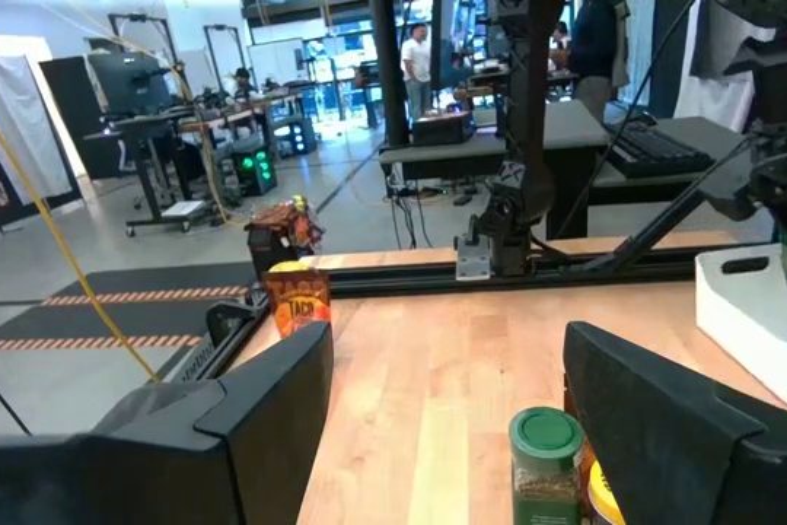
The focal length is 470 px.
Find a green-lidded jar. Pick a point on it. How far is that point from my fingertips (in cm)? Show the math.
Where the fingertips would meet: at (450, 349), depth ≈ 11.0 cm
Green-lidded jar: at (547, 465), depth ≈ 27.4 cm
Forward = object depth - fingertip depth = 27.4 - 11.0 = 16.4 cm
Right of the fingertips ≈ 7.2 cm
Down from the fingertips ≈ 9.7 cm
Straight-line distance = sqrt(forward^2 + right^2 + down^2) = sqrt(16.4^2 + 7.2^2 + 9.7^2) = 20.4 cm
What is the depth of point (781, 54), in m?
0.379
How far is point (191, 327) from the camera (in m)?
2.703
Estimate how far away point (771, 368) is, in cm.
42.1
